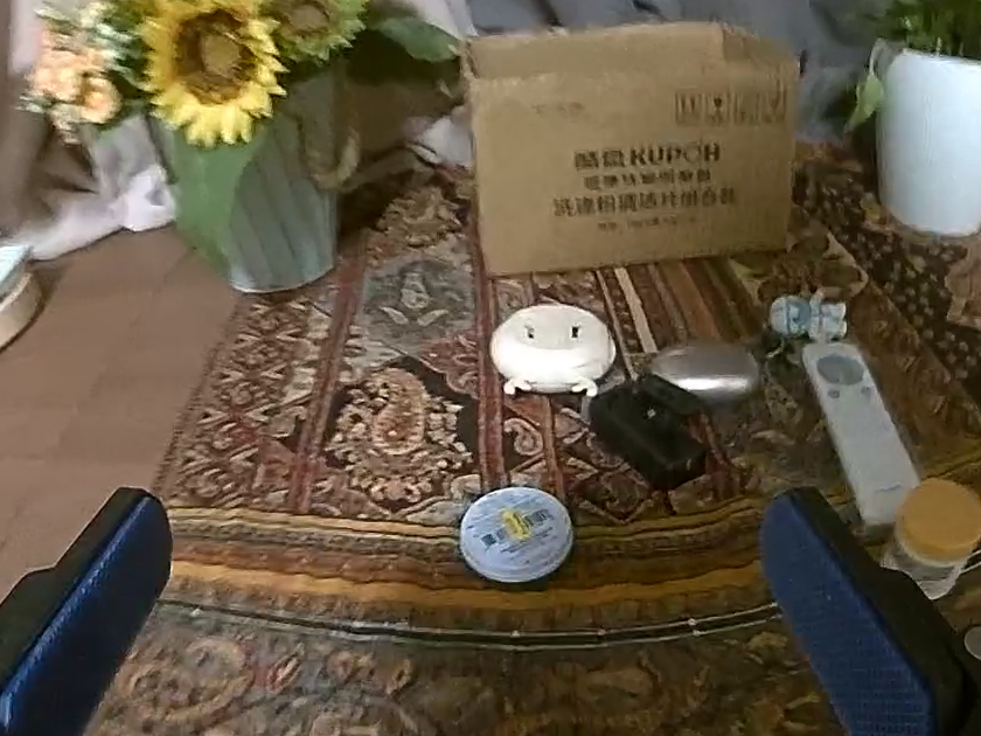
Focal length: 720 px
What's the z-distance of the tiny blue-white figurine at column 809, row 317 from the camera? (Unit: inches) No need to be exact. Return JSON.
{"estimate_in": 16}
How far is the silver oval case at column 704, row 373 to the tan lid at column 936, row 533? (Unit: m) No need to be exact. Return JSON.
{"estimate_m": 0.16}
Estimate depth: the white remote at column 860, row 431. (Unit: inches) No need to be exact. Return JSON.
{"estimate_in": 13}
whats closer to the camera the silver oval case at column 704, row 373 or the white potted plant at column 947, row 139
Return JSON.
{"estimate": "silver oval case"}
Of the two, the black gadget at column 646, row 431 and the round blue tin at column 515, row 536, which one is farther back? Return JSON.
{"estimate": "black gadget"}
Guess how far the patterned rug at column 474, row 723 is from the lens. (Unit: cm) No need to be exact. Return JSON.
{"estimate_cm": 24}
